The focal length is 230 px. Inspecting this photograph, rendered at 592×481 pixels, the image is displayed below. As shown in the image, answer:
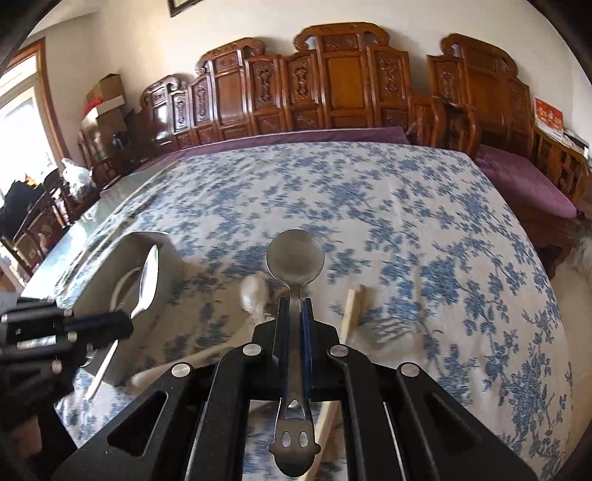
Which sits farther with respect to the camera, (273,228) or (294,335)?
(273,228)

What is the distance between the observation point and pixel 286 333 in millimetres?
93

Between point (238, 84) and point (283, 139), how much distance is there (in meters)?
0.55

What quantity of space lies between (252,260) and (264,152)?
0.42 meters

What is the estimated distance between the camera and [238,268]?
27.7 centimetres

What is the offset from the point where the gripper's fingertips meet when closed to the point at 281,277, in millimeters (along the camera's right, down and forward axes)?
(-11, -17, 29)

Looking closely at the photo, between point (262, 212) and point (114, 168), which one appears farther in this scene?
point (114, 168)

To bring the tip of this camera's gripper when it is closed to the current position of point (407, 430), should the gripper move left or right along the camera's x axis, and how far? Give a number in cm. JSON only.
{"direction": "right", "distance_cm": 3.3}

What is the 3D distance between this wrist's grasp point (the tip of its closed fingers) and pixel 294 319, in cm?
2.3

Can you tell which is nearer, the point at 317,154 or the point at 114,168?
the point at 317,154

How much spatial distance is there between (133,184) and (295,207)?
29.33 inches

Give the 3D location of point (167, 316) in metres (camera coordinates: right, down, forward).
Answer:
(-0.153, 0.080, 0.236)

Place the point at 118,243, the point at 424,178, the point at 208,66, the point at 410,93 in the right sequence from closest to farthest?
the point at 118,243 → the point at 424,178 → the point at 410,93 → the point at 208,66

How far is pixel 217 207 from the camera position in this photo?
399 mm

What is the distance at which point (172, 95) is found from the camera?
4.088 feet

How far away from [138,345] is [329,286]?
0.23m

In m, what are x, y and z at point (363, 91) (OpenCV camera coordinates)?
(0.358, -0.819, 0.933)

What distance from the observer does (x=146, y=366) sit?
187 millimetres

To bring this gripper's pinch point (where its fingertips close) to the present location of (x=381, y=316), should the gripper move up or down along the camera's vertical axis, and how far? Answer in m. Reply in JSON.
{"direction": "down", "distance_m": 0.026}

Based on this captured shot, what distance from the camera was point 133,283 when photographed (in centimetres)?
27.6

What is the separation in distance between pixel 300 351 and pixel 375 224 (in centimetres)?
24.7

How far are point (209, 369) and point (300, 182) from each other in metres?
0.39

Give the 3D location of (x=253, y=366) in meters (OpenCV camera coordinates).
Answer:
(-0.015, 0.042, 0.074)

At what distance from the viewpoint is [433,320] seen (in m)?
0.18

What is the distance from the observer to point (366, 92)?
0.93 m

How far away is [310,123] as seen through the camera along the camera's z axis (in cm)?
111.9

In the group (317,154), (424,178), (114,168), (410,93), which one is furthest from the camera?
(114,168)
